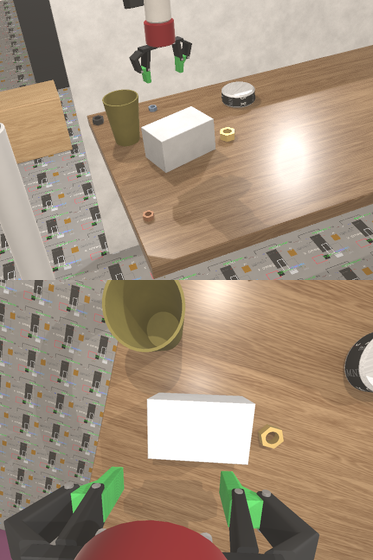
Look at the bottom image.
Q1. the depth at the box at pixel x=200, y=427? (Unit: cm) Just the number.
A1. 24.4

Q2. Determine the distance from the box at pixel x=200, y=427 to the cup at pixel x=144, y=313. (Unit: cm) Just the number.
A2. 17.3

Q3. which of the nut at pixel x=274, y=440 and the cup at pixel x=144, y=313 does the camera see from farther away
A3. nut

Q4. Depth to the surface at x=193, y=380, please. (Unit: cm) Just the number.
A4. 30.7

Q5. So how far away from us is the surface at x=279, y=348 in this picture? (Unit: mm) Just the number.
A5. 287

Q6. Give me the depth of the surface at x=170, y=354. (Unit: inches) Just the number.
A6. 11.8

